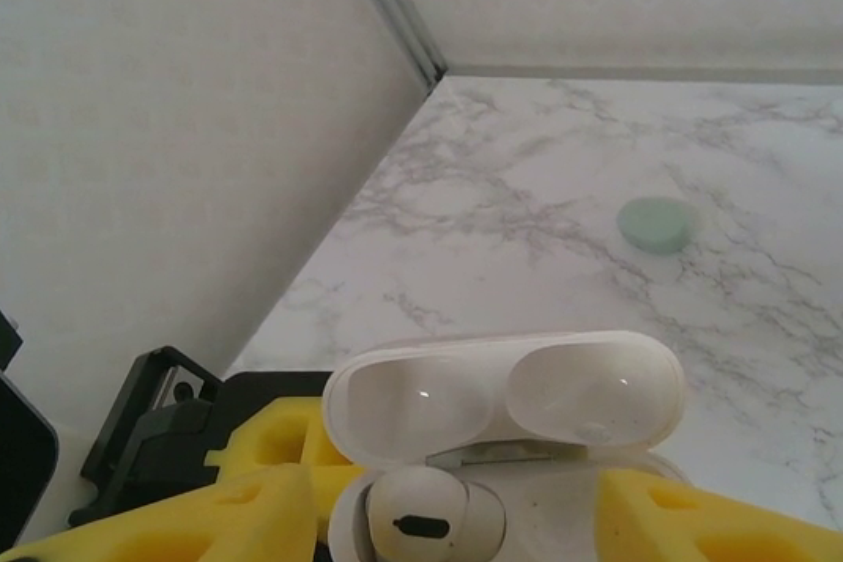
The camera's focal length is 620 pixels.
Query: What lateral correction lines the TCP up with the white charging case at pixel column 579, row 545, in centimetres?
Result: right by 2.0 cm
